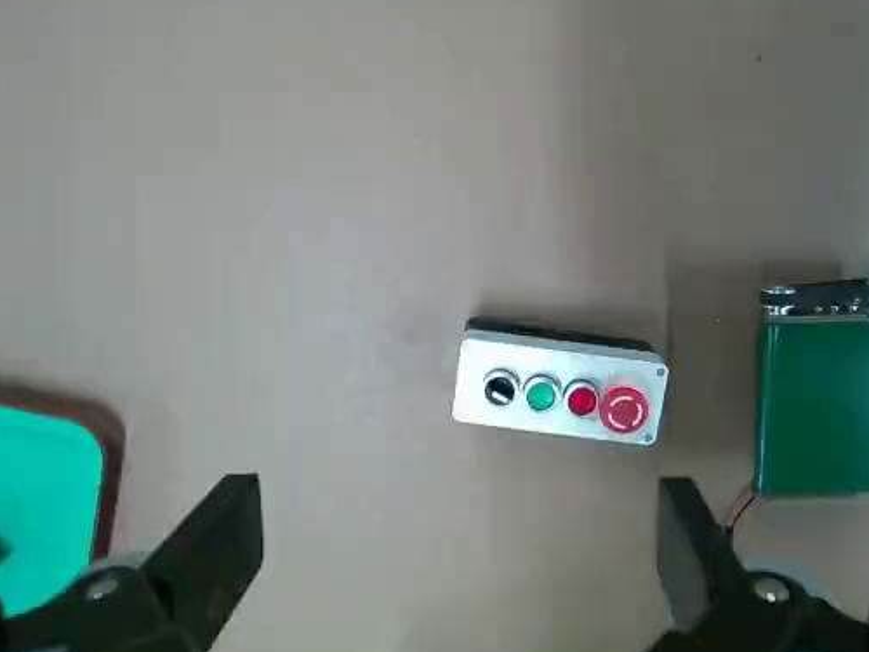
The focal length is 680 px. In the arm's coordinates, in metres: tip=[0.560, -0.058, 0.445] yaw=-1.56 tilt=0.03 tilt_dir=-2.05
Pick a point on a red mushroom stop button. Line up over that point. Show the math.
Red mushroom stop button: pixel (623, 411)
Where the gripper would land: (484, 254)
Offset right in the picture ≈ 0.109 m
Offset up in the picture ≈ -0.116 m
Picture right, in the arm's axes = (cos(yaw), sin(yaw)) = (cos(-1.56), sin(-1.56)) = (0.011, -1.000)
Picture up, in the arm's axes = (-sin(yaw), cos(yaw)) = (1.000, 0.011)
Move = offset right × picture right + offset up × picture up = 0.109 × (0.011, -1.000) + (-0.116) × (1.000, 0.011) = (-0.115, -0.110) m
New position = tip + move = (0.560, -0.058) + (-0.115, -0.110) = (0.445, -0.168) m
Distance to move = √((-0.115)² + (-0.110)²) = 0.159 m
Already lined up (within 0.02 m)? 0.159 ≥ 0.02, so no
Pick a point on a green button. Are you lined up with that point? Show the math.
Green button: pixel (541, 393)
Where the gripper would land: (484, 254)
Offset right in the picture ≈ 0.045 m
Offset up in the picture ≈ -0.104 m
Picture right, in the arm's axes = (cos(yaw), sin(yaw)) = (cos(-1.56), sin(-1.56)) = (0.011, -1.000)
Picture up, in the arm's axes = (-sin(yaw), cos(yaw)) = (1.000, 0.011)
Move = offset right × picture right + offset up × picture up = 0.045 × (0.011, -1.000) + (-0.104) × (1.000, 0.011) = (-0.104, -0.046) m
New position = tip + move = (0.560, -0.058) + (-0.104, -0.046) = (0.456, -0.104) m
Distance to move = √((-0.104)² + (-0.046)²) = 0.114 m
Lined up (within 0.02 m)? 0.114 ≥ 0.02, so no
